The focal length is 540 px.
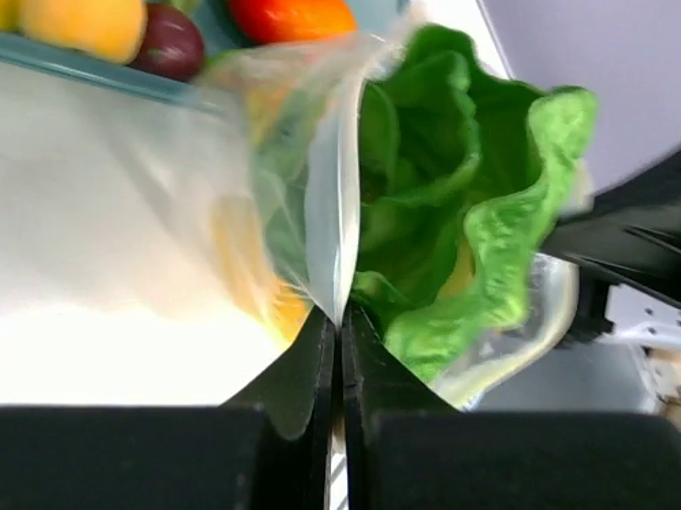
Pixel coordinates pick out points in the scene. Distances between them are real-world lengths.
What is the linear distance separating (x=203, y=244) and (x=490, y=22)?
50.4cm

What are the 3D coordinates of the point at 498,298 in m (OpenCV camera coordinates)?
(0.047, 0.013, 0.159)

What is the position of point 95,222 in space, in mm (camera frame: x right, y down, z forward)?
(-167, -22, 365)

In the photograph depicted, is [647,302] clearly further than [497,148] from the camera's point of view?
Yes

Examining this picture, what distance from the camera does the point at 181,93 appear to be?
320 mm

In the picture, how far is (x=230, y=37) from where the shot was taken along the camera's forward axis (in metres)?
0.427

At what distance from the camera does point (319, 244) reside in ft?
0.457

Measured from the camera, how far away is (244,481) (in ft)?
0.113

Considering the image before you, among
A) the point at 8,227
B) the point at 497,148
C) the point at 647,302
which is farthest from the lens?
the point at 647,302

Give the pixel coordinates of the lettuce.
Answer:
(457, 212)

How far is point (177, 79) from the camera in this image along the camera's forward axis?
0.347 metres

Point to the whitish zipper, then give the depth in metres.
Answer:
[327, 212], 0.139 metres

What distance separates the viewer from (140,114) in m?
0.384

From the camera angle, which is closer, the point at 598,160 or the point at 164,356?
the point at 164,356

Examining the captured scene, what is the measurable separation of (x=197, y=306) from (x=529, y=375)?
18.74 inches

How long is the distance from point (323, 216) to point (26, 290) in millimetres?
280

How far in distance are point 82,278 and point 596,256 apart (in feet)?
1.029

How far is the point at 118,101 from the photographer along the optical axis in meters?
0.375

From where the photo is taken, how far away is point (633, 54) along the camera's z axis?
63.9 cm
